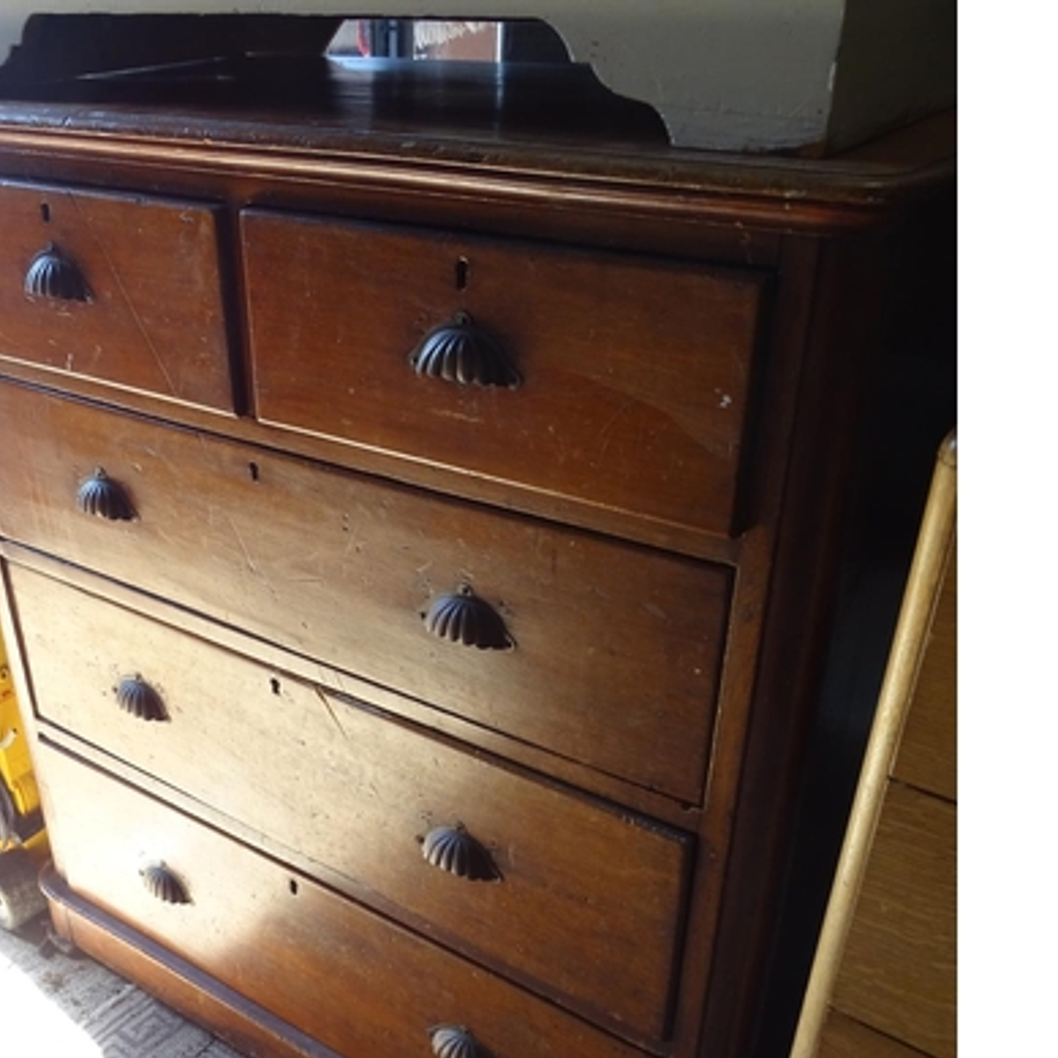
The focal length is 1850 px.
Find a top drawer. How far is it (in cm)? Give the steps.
Position in the image: (553, 338)
Edges: (248, 300), (743, 414)
Span in the image = sqrt((743 - 248)^2 + (414 - 300)^2) = 508 px
Actual span: about 41.8 cm
Depth = focal length * actual span / span in the image = 1850 * 41.8 / 508 = 152.2 cm
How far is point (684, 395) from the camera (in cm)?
145.6
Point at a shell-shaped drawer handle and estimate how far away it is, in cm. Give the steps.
Position in the image: (463, 354)
Edges: (417, 346), (518, 373)
Span in the image = sqrt((518 - 417)^2 + (373 - 346)^2) = 105 px
Actual span: about 8.6 cm
Depth = focal length * actual span / span in the image = 1850 * 8.6 / 105 = 151.5 cm
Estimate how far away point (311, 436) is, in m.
1.696
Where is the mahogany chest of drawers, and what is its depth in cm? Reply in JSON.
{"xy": [436, 599], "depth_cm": 169.1}
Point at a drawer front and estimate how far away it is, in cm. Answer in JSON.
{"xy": [382, 583], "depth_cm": 172.8}
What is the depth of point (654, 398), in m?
1.469
